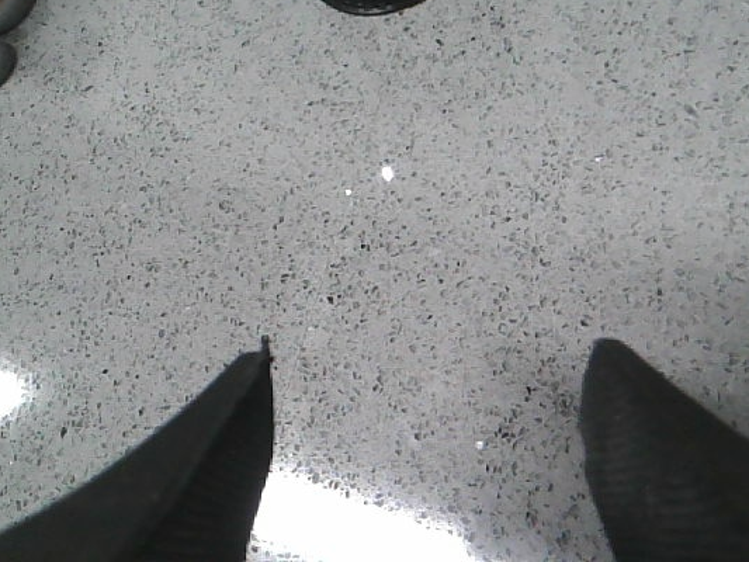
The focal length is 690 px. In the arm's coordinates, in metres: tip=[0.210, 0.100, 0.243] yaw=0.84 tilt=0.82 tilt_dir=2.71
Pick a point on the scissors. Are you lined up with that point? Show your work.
Scissors: pixel (6, 7)
Spot straight below the gripper: (548, 450)
Gap right in the image ~ -0.259 m
Gap up in the image ~ 0.232 m
Image right, in the arm's axes = (cos(yaw), sin(yaw)) = (cos(0.84), sin(0.84)) = (0.667, 0.745)
Image up, in the arm's axes = (-sin(yaw), cos(yaw)) = (-0.745, 0.667)
Move = gap right * image right + gap up * image up = -0.259 * (0.667, 0.745) + 0.232 * (-0.745, 0.667) = (-0.346, -0.038) m
New position = tip + move = (0.210, 0.100) + (-0.346, -0.038) = (-0.136, 0.062) m
Length of the move = sqrt((-0.346)**2 + (-0.038)**2) = 0.348 m
Lined up (within 0.02 m)? 0.348 >= 0.02, so no
